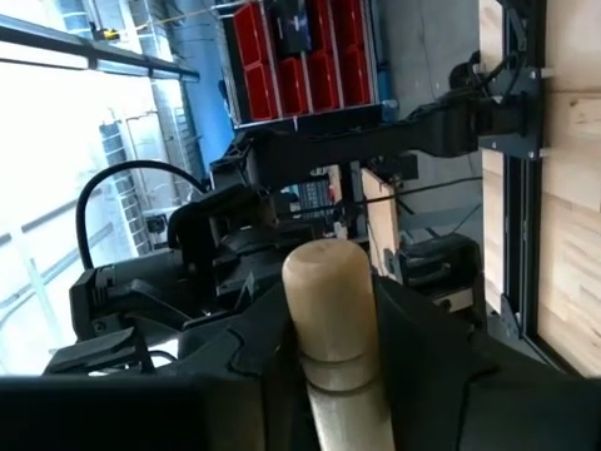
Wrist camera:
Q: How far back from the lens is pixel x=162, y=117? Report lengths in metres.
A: 4.789 metres
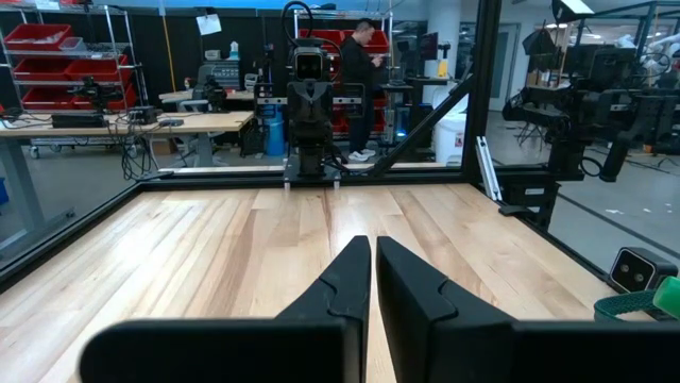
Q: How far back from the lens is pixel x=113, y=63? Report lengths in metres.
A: 4.259 metres
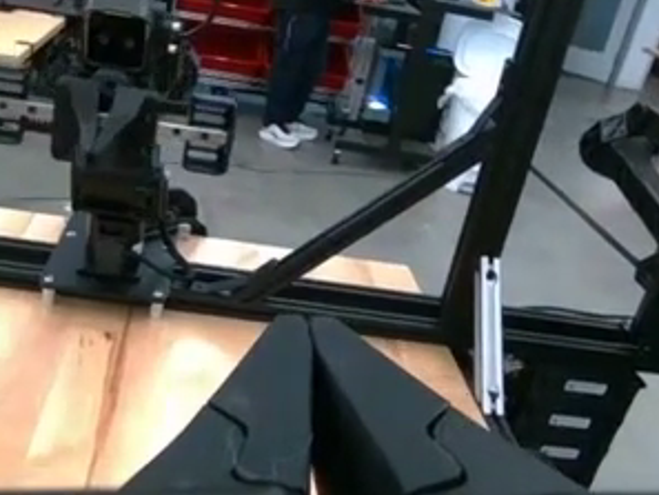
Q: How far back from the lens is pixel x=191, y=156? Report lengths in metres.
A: 0.524 metres
